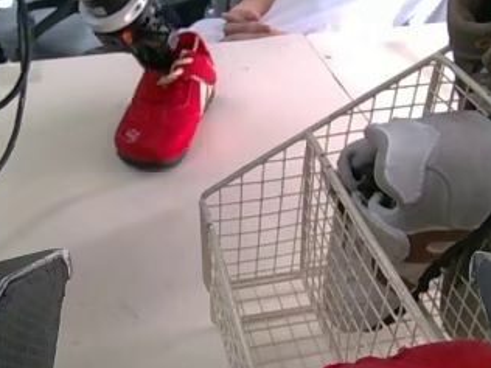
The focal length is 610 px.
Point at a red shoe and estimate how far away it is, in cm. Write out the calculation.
Position in the image: (160, 121)
Opposite edges: (137, 87), (201, 117)
Span in the image = √((201 - 137)² + (117 - 87)²) = 71 px
Physical span ≈ 6.9 cm
Depth = focal length · physical span / span in the image = 610 · 6.9 / 71 = 59.3 cm
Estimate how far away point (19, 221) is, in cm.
51.4
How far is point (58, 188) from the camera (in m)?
0.55
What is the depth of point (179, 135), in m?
0.55
